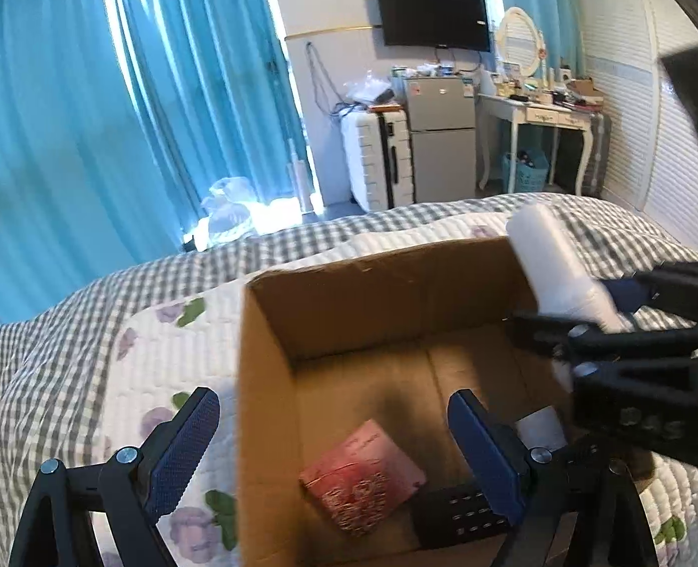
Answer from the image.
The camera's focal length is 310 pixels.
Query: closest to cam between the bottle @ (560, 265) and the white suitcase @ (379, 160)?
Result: That's the bottle.
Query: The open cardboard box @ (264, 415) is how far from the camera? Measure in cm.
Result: Maybe 16cm.
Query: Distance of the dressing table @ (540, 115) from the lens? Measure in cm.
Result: 134cm.
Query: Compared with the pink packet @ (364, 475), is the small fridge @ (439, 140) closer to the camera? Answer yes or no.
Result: No.
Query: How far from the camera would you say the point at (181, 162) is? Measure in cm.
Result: 171cm from the camera.
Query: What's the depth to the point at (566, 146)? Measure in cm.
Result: Close to 171cm.
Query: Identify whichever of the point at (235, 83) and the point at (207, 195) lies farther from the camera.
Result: I'd go with the point at (207, 195).
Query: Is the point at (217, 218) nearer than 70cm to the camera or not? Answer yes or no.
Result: No.
